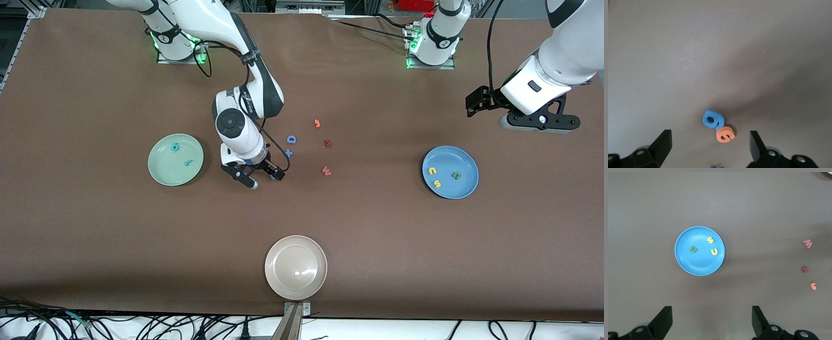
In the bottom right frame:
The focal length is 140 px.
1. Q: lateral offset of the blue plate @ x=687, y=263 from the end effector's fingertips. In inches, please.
For the blue plate @ x=687, y=263: 5.2 inches left.
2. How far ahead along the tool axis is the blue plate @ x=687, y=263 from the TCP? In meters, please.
Roughly 0.396 meters.
